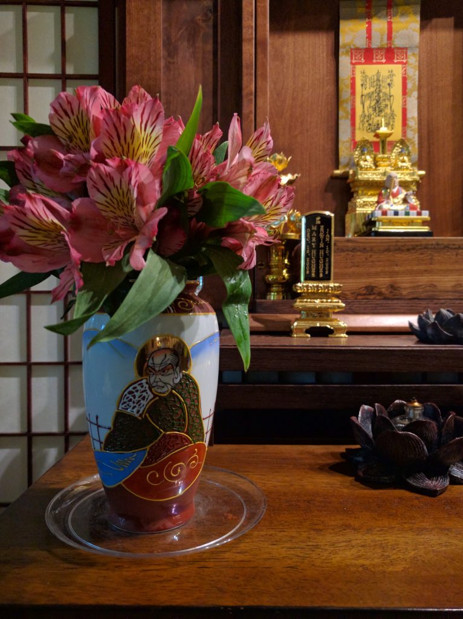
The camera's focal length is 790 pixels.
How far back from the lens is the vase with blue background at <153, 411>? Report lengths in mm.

661 millimetres

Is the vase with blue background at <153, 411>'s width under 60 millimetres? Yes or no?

no

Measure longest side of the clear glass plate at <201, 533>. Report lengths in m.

0.190 metres

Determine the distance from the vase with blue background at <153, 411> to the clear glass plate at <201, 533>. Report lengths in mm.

113 millimetres

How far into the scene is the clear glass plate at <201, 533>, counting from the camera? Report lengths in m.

0.674 metres

